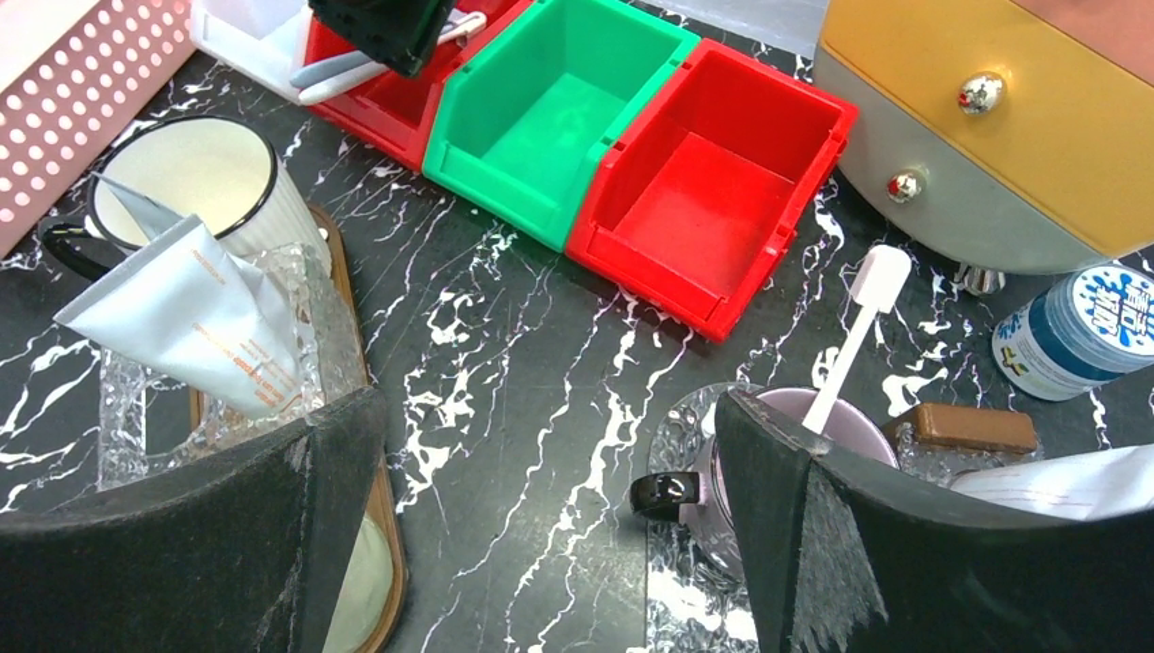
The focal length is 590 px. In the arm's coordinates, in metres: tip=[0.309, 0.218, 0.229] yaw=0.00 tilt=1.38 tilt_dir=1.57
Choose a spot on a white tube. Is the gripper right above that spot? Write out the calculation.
White tube: pixel (185, 309)
Where the gripper would land: (559, 544)
Gap right in the picture ~ -0.127 m
Gap up in the picture ~ 0.049 m
Picture right, in the arm's axes = (cos(yaw), sin(yaw)) = (cos(0.00), sin(0.00)) = (1.000, 0.000)
Picture up, in the arm's axes = (-sin(yaw), cos(yaw)) = (0.000, 1.000)
Move = gap right * picture right + gap up * picture up = -0.127 * (1.000, 0.000) + 0.049 * (0.000, 1.000) = (-0.127, 0.049) m
New position = tip + move = (0.309, 0.218) + (-0.127, 0.049) = (0.182, 0.267) m
Distance to move = sqrt((-0.127)**2 + 0.049**2) = 0.136 m
Lined up (within 0.02 m)? 0.136 >= 0.02, so no
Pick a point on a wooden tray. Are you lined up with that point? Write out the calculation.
Wooden tray: pixel (383, 504)
Where the gripper would land: (559, 544)
Gap right in the picture ~ -0.095 m
Gap up in the picture ~ 0.016 m
Picture right, in the arm's axes = (cos(yaw), sin(yaw)) = (cos(0.00), sin(0.00)) = (1.000, 0.000)
Picture up, in the arm's axes = (-sin(yaw), cos(yaw)) = (0.000, 1.000)
Move = gap right * picture right + gap up * picture up = -0.095 * (1.000, 0.000) + 0.016 * (0.000, 1.000) = (-0.095, 0.016) m
New position = tip + move = (0.309, 0.218) + (-0.095, 0.016) = (0.214, 0.234) m
Distance to move = sqrt((-0.095)**2 + 0.016**2) = 0.096 m
Lined up (within 0.02 m)? 0.096 >= 0.02, so no
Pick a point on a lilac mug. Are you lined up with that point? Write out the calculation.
Lilac mug: pixel (671, 495)
Where the gripper would land: (559, 544)
Gap right in the picture ~ 0.053 m
Gap up in the picture ~ 0.008 m
Picture right, in the arm's axes = (cos(yaw), sin(yaw)) = (cos(0.00), sin(0.00)) = (1.000, 0.000)
Picture up, in the arm's axes = (-sin(yaw), cos(yaw)) = (0.000, 1.000)
Move = gap right * picture right + gap up * picture up = 0.053 * (1.000, 0.000) + 0.008 * (0.000, 1.000) = (0.053, 0.008) m
New position = tip + move = (0.309, 0.218) + (0.053, 0.008) = (0.362, 0.226) m
Distance to move = sqrt(0.053**2 + 0.008**2) = 0.054 m
Lined up (within 0.02 m)? 0.054 >= 0.02, so no
